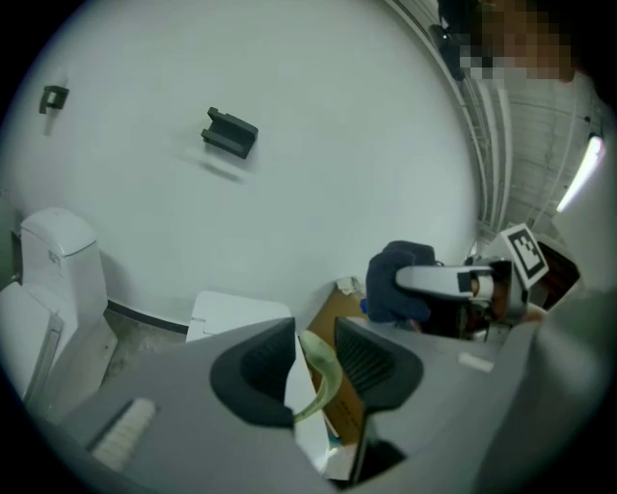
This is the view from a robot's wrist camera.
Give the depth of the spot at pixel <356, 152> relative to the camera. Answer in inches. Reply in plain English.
The range from the camera to the spot at pixel <356, 152> is 23.2 in.
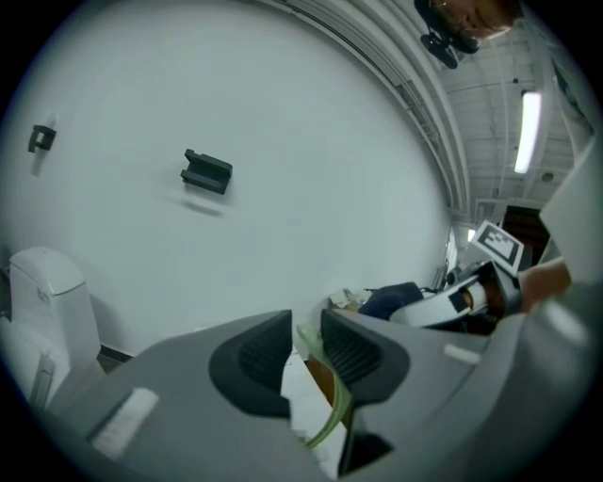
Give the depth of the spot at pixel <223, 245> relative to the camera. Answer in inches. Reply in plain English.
The range from the camera to the spot at pixel <223, 245> is 21.4 in.
